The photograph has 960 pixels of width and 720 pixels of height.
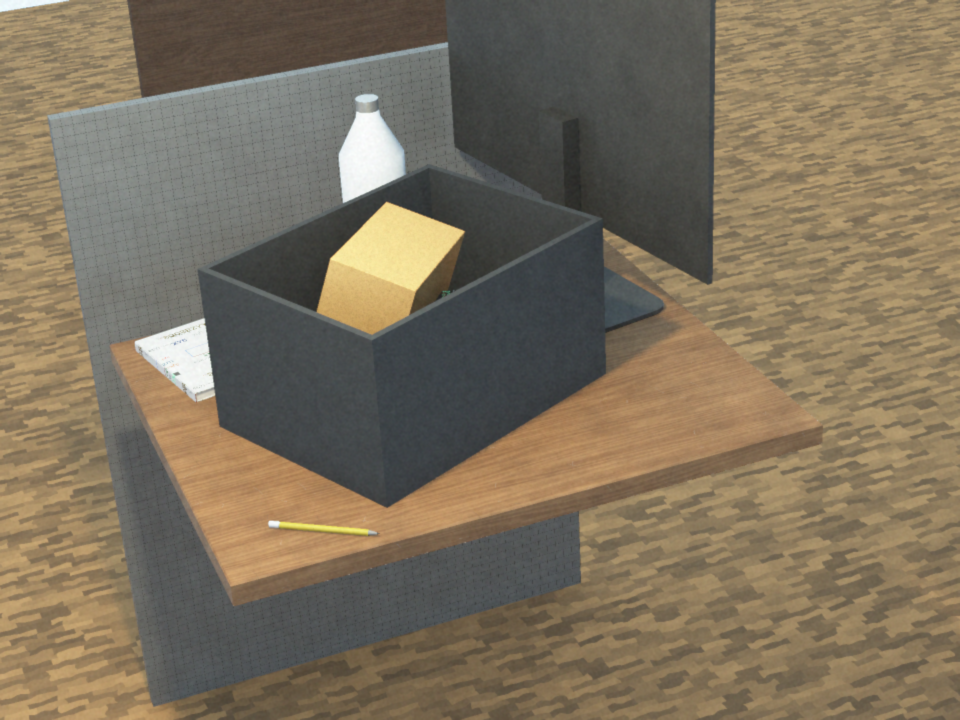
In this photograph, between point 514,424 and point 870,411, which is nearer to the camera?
point 514,424

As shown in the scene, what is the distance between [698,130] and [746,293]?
199.9 cm

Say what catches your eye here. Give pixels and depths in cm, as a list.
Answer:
- monitor (597, 118): 233.5 cm

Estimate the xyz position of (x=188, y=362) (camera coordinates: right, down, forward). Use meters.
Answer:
(-0.387, 0.003, 2.394)

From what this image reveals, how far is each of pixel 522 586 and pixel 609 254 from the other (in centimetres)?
73.4

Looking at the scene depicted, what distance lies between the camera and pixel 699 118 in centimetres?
214.9

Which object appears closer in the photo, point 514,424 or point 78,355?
point 514,424

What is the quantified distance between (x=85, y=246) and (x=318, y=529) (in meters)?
0.718

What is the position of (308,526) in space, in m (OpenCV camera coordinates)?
(-0.195, 0.189, 2.048)

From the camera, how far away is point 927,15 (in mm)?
5774

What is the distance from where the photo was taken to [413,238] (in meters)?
2.205

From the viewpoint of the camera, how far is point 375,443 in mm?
2051

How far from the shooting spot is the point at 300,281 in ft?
7.501

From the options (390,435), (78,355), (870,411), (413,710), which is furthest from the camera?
(78,355)

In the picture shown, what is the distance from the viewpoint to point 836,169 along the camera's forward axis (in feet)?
15.494

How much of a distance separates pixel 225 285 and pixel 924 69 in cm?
367.5

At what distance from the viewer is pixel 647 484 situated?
2.133 metres

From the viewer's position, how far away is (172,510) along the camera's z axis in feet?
9.147
